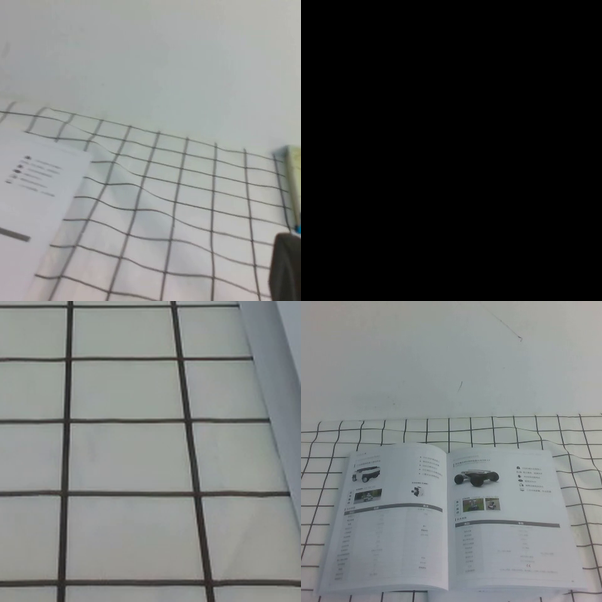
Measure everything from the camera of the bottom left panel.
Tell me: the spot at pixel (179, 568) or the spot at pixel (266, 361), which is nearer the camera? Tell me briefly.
The closer one is the spot at pixel (179, 568).
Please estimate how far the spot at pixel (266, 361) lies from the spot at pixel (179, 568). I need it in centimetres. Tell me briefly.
Best guess: 10.4 cm.
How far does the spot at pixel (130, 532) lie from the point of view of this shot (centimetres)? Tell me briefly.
Around 34.9 cm.
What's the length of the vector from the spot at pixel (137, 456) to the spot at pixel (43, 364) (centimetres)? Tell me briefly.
approx 6.4 cm
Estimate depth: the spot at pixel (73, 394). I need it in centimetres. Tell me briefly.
It's 38.7 cm away.
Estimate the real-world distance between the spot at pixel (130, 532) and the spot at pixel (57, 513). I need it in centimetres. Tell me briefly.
About 3.0 cm.
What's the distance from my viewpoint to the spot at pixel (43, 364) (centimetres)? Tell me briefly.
Approximately 39.7 cm.
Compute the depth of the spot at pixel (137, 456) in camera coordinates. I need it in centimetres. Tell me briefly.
I'd estimate 37.2 cm.
